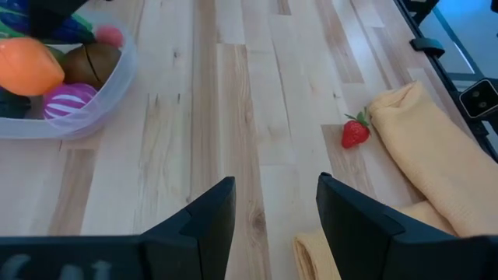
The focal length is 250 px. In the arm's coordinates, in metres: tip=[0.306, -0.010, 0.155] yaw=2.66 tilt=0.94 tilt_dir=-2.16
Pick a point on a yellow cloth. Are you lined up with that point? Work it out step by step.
Yellow cloth: pixel (448, 168)
Where the gripper would land, going straight down: (239, 253)
Offset right in the picture ≈ 0.250 m
Offset up in the picture ≈ 0.096 m
Picture right, in the arm's axes = (cos(yaw), sin(yaw)) = (cos(2.66), sin(2.66)) = (-0.886, 0.463)
Picture up, in the arm's axes = (-sin(yaw), cos(yaw)) = (-0.463, -0.886)
Move = offset right * picture right + offset up * picture up = 0.250 * (-0.886, 0.463) + 0.096 * (-0.463, -0.886) = (-0.266, 0.031) m
New position = tip + move = (0.306, -0.010) + (-0.266, 0.031) = (0.040, 0.021) m
Length of the move = sqrt((-0.266)^2 + 0.031^2) = 0.268 m
Lined up (within 0.02 m)? 0.268 >= 0.02, so no
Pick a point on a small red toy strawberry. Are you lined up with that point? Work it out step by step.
Small red toy strawberry: pixel (355, 133)
Where the gripper would land, going straight down: (239, 253)
Offset right in the picture ≈ 0.133 m
Offset up in the picture ≈ 0.132 m
Picture right, in the arm's axes = (cos(yaw), sin(yaw)) = (cos(2.66), sin(2.66)) = (-0.886, 0.463)
Picture up, in the arm's axes = (-sin(yaw), cos(yaw)) = (-0.463, -0.886)
Move = offset right * picture right + offset up * picture up = 0.133 * (-0.886, 0.463) + 0.132 * (-0.463, -0.886) = (-0.179, -0.055) m
New position = tip + move = (0.306, -0.010) + (-0.179, -0.055) = (0.127, -0.065) m
Length of the move = sqrt((-0.179)^2 + (-0.055)^2) = 0.187 m
Lined up (within 0.02 m)? 0.187 >= 0.02, so no
